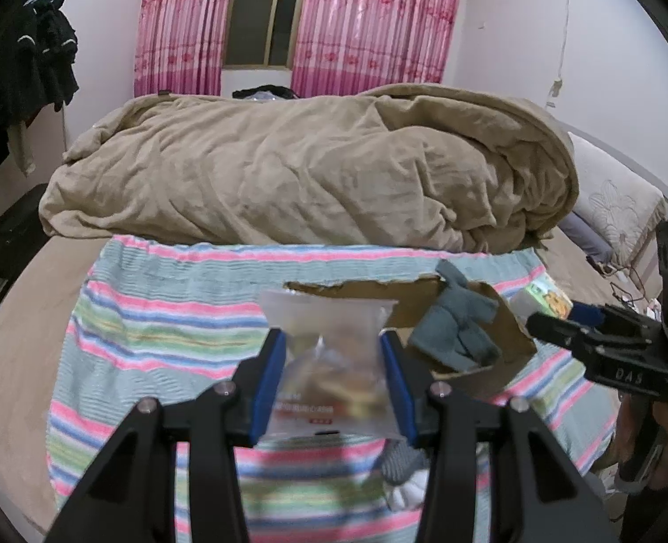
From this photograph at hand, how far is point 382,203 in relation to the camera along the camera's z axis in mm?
405

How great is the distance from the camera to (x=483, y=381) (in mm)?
217

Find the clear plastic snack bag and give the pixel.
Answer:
(331, 360)

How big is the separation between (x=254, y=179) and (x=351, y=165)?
156 millimetres

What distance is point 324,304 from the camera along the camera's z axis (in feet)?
0.452

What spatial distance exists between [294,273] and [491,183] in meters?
0.398

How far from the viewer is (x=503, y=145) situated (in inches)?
16.02

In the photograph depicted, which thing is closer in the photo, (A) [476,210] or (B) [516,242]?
(A) [476,210]

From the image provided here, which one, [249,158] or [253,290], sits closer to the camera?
[253,290]

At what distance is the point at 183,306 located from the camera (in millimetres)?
290

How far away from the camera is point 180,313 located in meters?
0.284

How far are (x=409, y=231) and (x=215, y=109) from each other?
1.775ft

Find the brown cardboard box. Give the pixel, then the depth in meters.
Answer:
(515, 343), 0.251 meters

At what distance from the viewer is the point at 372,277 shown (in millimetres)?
382

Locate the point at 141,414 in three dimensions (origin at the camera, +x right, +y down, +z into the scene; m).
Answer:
(-0.057, 0.043, 0.057)

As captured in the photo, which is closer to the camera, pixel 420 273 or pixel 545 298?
pixel 545 298

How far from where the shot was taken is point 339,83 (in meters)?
2.119

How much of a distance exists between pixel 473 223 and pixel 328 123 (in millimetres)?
357

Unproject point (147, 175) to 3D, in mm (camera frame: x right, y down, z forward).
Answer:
(-319, -164, 362)
